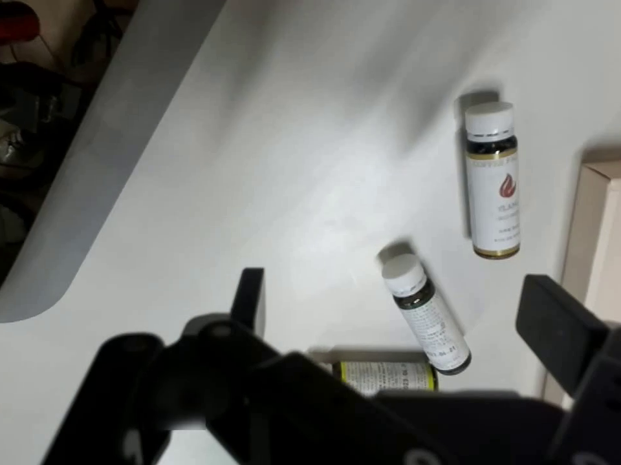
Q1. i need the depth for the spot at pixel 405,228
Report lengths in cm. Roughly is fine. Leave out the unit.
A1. 27

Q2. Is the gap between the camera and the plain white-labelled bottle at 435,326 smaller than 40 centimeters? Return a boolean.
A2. True

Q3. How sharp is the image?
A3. It is somewhat soft and grainy, with fine label text hard to read.

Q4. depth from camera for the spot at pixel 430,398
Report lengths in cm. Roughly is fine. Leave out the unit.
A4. 10

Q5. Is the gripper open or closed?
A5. Open

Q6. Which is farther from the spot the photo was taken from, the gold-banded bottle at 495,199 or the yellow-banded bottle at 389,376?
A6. yellow-banded bottle

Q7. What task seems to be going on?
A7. Picking up small bottles

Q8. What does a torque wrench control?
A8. How tightly a fastener is turned

